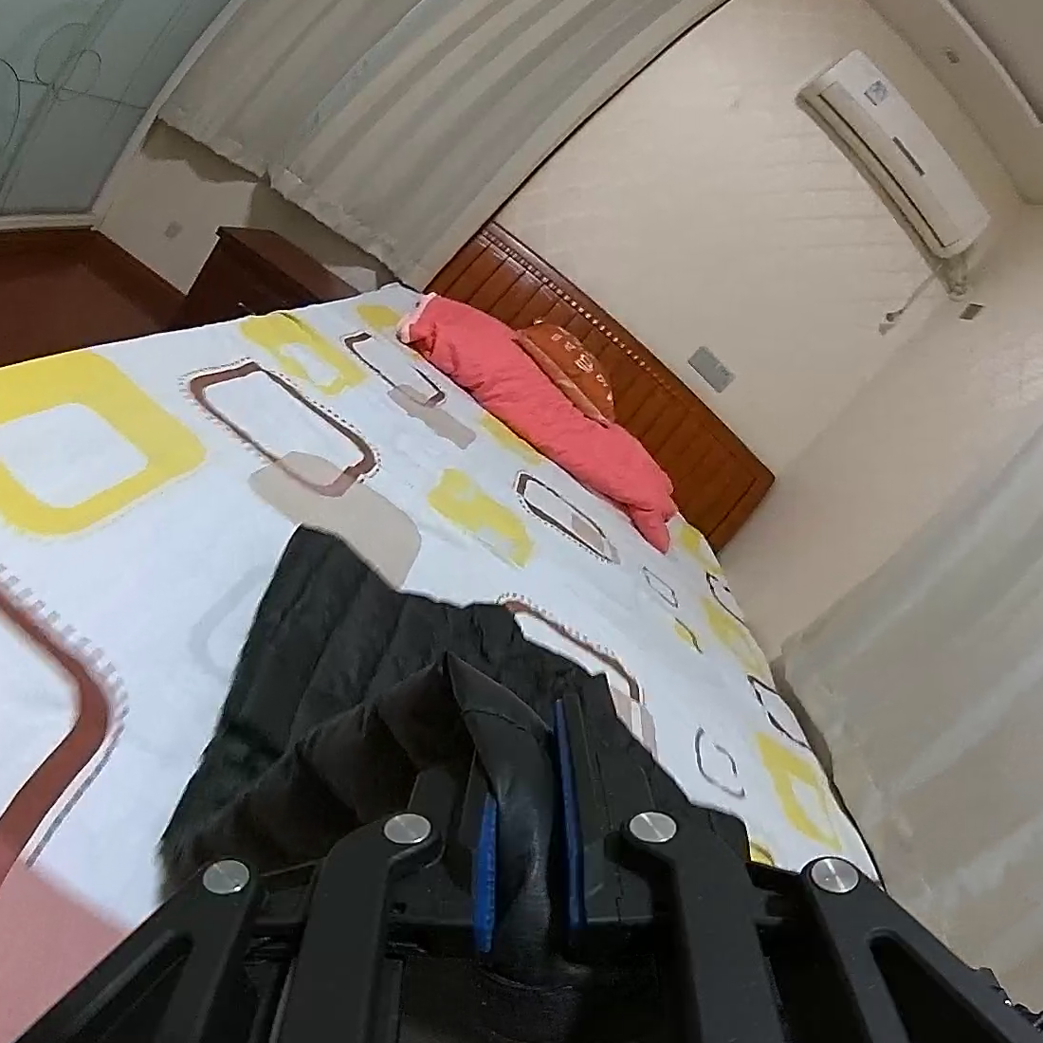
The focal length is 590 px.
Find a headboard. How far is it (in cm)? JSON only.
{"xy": [719, 478], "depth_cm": 205.6}
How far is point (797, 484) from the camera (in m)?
1.959
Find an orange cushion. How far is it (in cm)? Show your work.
Location: (550, 345)
Opposite edges: (533, 325), (615, 413)
Size in the image = √((615 − 533)² + (413 − 325)²) = 120 px
Actual size ≈ 33.2 cm
Depth = focal length × actual size / size in the image = 590 × 33.2 / 120 = 163.2 cm
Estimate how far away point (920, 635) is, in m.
1.109
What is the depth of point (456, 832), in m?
0.079
